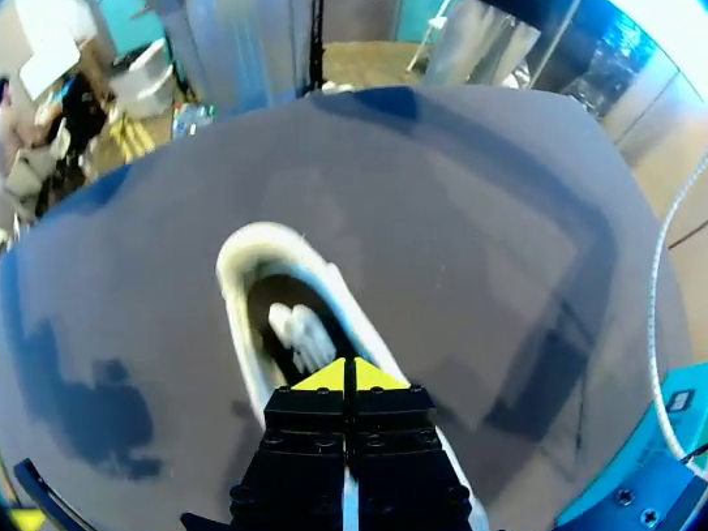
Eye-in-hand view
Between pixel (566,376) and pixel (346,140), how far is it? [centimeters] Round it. 38
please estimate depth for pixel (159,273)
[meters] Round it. 0.24
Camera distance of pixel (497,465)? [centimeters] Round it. 19
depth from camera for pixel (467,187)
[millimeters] 294
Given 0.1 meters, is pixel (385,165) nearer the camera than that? No.
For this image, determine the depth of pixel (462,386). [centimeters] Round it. 22
